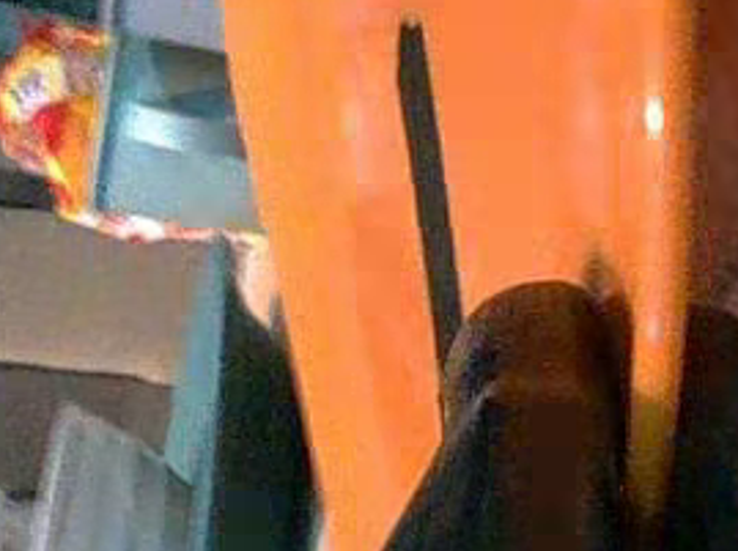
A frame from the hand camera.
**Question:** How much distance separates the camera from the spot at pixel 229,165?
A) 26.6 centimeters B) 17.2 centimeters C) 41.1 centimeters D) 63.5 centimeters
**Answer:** C

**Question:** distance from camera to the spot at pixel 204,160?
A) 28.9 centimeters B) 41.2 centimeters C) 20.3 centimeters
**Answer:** B

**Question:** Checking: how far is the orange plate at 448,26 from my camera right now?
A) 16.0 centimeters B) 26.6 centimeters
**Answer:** A

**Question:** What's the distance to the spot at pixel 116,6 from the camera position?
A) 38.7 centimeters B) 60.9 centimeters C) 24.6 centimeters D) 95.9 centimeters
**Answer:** A

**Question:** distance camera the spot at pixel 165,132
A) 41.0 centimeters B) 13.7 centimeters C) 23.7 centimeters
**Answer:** A

